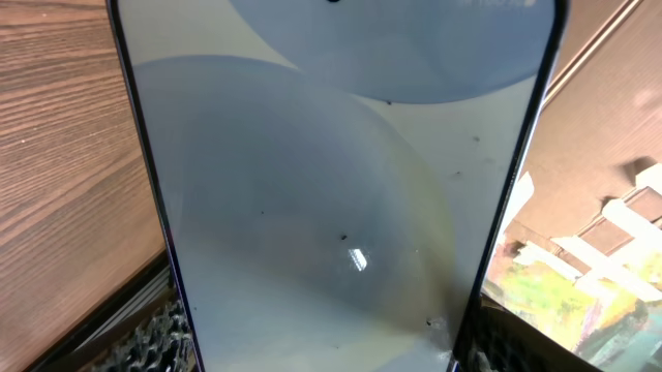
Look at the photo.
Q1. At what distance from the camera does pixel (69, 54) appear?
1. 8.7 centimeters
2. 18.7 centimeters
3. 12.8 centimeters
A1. 2

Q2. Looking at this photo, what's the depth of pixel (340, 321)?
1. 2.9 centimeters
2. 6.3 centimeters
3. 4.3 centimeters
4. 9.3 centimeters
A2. 4

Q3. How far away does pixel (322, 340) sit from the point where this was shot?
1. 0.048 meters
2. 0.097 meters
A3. 2

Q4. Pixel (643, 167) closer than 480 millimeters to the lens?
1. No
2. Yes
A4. 1

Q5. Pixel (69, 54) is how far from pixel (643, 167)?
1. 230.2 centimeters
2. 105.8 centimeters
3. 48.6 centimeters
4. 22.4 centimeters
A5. 2

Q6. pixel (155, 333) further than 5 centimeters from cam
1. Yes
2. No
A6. 1

